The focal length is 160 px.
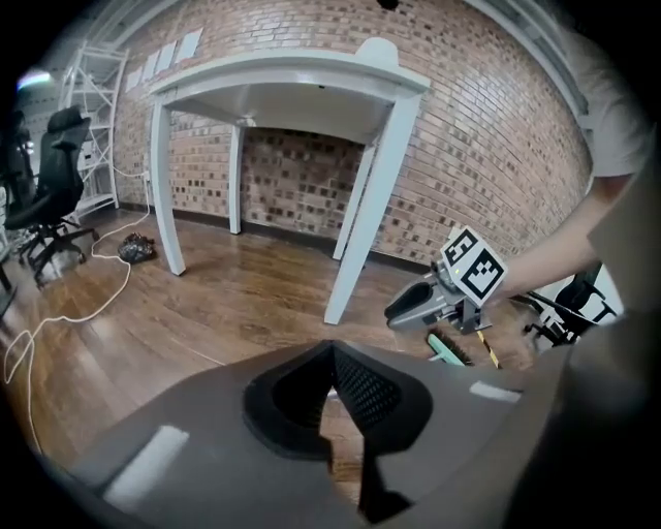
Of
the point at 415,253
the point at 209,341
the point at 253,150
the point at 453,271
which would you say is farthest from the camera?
the point at 415,253

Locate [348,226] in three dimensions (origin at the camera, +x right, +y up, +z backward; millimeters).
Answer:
(110, 215, -885)

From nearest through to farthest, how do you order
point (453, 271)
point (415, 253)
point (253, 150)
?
1. point (453, 271)
2. point (253, 150)
3. point (415, 253)

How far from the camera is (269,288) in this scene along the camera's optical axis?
2.152 ft

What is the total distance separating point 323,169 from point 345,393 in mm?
961

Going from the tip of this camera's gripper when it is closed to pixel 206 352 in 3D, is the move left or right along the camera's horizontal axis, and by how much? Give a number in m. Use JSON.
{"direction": "left", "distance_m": 0.379}

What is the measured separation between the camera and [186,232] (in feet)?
2.827

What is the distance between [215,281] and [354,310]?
2.081 feet

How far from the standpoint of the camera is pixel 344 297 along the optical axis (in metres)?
0.497

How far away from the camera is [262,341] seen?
451 millimetres

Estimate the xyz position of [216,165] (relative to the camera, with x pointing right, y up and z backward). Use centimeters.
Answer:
(-75.8, 65.7, -80.7)

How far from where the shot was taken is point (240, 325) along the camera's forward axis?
0.473 m

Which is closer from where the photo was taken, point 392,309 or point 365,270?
point 392,309

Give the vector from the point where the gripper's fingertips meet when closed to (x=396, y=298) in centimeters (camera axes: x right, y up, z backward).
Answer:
(11.7, -1.2, -16.7)

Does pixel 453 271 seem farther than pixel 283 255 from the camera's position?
No

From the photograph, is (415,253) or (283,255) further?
(415,253)

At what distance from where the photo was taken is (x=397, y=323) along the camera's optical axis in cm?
22.9

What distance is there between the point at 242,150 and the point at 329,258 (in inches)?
34.32

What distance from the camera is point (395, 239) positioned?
3.282ft

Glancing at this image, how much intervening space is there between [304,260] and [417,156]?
3.001ft

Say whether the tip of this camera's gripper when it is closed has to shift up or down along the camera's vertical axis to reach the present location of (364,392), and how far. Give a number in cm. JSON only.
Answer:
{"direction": "down", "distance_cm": 1.7}

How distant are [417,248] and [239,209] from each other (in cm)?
125.9

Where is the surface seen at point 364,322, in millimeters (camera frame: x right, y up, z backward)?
(143, -246, -616)

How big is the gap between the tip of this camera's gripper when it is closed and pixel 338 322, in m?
0.513

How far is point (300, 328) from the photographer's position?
0.531 m

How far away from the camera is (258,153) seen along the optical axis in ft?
2.539

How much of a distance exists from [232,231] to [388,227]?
1057 mm
